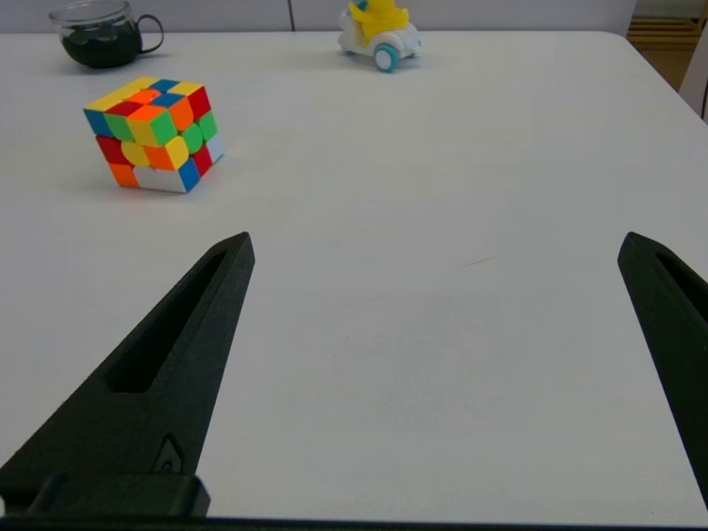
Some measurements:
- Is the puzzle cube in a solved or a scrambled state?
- The puzzle cube is scrambled, with differing colours mixed on each of its visible faces.
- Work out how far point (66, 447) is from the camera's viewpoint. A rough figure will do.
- 3 inches or so.
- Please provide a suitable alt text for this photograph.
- A view between two black gripper fingers shows a white table with a multicoloured puzzle cube, a cup and a small wheeled toy near its far side.
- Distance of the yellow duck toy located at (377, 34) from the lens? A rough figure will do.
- It's 21 inches away.
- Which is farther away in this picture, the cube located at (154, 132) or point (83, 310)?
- The cube located at (154, 132) is further.
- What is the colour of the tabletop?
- The tabletop is white.
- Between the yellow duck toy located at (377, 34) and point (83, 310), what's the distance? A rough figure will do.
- It's about 17 inches.
